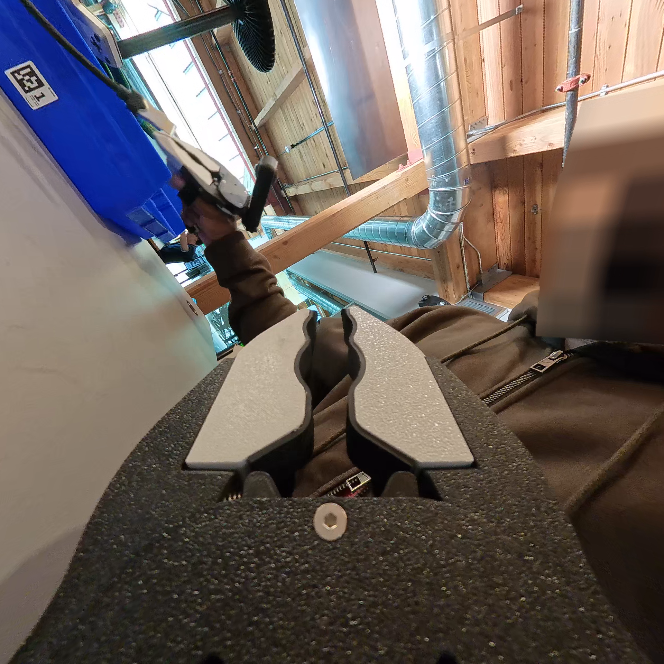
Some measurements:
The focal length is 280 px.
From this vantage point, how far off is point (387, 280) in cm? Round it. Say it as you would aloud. Three hundred sixty-seven centimetres.
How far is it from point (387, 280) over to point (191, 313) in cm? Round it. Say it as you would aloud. Three hundred thirty-seven centimetres.
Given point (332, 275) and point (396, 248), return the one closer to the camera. Point (396, 248).
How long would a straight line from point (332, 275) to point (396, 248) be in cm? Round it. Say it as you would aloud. One hundred thirteen centimetres.
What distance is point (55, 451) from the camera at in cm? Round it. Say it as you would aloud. Eleven centimetres.
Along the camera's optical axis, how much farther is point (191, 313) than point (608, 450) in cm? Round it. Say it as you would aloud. Thirty-two centimetres.
